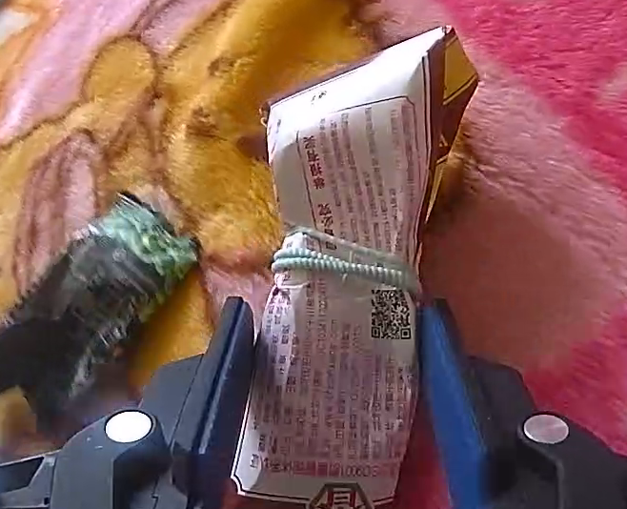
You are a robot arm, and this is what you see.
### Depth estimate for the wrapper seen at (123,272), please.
17.2 cm

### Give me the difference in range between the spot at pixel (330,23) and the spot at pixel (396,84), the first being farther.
7.4 cm

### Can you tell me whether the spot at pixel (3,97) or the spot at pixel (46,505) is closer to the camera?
the spot at pixel (46,505)

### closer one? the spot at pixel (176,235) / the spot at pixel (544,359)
the spot at pixel (544,359)

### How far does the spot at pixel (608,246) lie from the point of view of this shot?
12.6 cm

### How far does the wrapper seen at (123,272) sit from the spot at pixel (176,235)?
2.2 cm

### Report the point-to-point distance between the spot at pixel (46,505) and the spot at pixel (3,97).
29.2 cm

